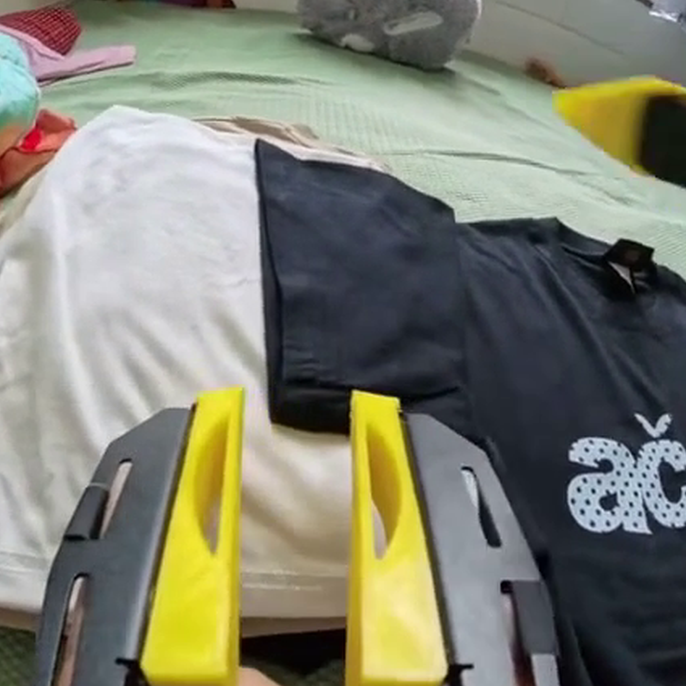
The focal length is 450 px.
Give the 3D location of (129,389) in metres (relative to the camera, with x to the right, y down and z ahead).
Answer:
(-0.091, 0.018, 0.180)

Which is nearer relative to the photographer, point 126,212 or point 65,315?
point 65,315

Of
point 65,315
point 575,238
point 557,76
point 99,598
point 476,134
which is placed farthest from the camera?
point 557,76

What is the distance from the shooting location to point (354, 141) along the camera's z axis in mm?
629

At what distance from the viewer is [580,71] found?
1.49 m

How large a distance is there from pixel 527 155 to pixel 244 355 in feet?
2.61

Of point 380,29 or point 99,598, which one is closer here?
point 99,598

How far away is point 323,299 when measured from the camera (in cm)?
25.9

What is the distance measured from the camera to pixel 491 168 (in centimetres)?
67.8

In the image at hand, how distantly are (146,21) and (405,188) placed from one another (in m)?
1.26

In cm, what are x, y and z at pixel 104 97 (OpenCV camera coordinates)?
(-39.5, -44.2, 66.8)

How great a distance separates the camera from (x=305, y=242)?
286 mm

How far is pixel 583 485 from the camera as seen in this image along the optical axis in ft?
1.08

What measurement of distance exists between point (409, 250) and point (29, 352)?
0.26 meters

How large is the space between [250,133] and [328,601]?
1.212ft

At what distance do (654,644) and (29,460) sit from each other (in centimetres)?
41.5

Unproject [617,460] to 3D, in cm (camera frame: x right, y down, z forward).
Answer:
(24.4, 9.3, 35.2)

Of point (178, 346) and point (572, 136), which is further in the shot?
point (572, 136)

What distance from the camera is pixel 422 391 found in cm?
24.2

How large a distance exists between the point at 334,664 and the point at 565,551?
0.19 metres

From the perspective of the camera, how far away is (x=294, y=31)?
118.1 centimetres

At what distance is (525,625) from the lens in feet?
0.21

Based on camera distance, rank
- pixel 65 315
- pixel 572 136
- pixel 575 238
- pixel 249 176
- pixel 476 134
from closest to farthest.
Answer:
pixel 65 315 < pixel 249 176 < pixel 575 238 < pixel 476 134 < pixel 572 136
